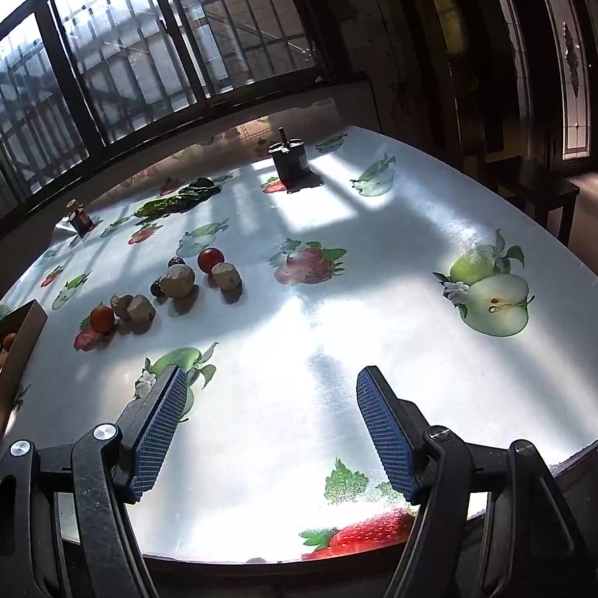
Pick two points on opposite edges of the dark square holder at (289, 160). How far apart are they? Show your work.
Real size ~ 5.9 cm
Opposite edges: (275, 169), (306, 153)
Size in the image = sqrt((306 - 275)**2 + (169 - 153)**2) = 35 px
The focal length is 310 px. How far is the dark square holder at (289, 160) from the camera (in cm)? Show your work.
Depth = focal length * real size / size in the image = 310 * 5.9 / 35 = 52.3 cm
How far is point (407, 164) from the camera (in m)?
0.356
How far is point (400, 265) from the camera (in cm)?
26.1
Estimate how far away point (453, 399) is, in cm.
15.1
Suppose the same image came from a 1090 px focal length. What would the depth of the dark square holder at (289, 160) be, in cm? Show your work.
Depth = focal length * real size / size in the image = 1090 * 5.9 / 35 = 183.7 cm
